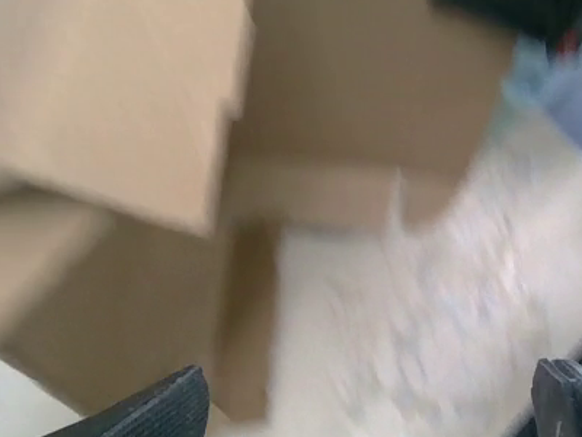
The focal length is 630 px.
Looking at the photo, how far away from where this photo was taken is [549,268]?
2.054 feet

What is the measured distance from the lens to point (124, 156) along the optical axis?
22.1 centimetres

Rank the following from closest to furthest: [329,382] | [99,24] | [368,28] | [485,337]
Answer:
[99,24]
[368,28]
[329,382]
[485,337]

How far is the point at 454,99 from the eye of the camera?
46.2 cm

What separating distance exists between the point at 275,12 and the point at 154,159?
0.718 feet

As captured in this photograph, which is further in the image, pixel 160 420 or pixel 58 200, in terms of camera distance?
pixel 58 200

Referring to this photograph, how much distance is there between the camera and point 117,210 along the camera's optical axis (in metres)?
0.220

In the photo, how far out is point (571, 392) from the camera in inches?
4.42

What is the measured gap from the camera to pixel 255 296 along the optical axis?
51.9 cm

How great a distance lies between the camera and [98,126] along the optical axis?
0.221 m

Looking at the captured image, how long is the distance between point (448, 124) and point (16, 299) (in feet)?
1.181

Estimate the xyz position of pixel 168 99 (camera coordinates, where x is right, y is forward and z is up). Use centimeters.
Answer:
(-4.3, 24.2, 4.2)

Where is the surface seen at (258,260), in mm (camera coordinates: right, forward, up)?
(-25, 534, -35)

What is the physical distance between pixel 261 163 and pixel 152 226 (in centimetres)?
30.6

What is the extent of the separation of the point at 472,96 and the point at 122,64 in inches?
11.64

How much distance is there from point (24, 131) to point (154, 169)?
0.039 meters

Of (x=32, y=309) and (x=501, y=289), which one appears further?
(x=501, y=289)

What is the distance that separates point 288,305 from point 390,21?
243 mm

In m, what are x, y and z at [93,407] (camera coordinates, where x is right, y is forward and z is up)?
(-0.086, 0.295, -0.085)

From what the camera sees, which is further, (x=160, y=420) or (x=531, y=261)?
(x=531, y=261)

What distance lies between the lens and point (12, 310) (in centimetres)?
21.0

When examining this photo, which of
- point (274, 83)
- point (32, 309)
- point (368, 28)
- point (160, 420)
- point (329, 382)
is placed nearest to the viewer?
point (160, 420)

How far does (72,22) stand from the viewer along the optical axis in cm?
23.2
